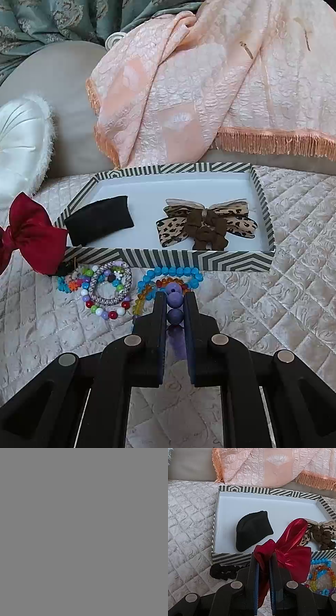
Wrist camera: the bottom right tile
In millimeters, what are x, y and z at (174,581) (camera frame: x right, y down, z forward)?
(-132, 85, 211)

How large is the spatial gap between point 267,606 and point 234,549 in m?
0.123

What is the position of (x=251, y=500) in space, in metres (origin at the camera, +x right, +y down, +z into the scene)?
(-0.001, -0.090, 0.408)

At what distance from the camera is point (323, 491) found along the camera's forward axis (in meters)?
0.522

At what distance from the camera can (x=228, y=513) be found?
0.354 metres

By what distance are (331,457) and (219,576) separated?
0.515 meters

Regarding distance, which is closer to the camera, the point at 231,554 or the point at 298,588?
the point at 298,588

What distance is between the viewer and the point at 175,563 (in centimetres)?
23.8

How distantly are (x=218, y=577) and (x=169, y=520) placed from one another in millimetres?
196

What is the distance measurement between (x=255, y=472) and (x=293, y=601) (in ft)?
1.508

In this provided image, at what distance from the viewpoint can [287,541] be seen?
0.133 m

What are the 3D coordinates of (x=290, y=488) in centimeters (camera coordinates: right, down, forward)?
(14.1, -15.9, 50.2)

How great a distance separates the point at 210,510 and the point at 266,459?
252 millimetres

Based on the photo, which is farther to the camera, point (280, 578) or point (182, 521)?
point (182, 521)

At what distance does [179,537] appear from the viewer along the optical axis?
0.929ft

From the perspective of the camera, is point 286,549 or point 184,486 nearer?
point 286,549

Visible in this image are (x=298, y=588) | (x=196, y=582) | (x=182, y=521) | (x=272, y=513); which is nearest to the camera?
(x=298, y=588)

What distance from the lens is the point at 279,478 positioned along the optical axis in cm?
45.8

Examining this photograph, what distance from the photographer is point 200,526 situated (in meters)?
0.314

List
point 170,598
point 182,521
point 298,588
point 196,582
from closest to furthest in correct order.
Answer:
point 298,588
point 170,598
point 196,582
point 182,521

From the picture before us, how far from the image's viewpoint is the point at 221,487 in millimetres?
381

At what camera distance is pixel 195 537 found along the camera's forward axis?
0.291 metres

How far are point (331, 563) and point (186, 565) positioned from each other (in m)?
0.300
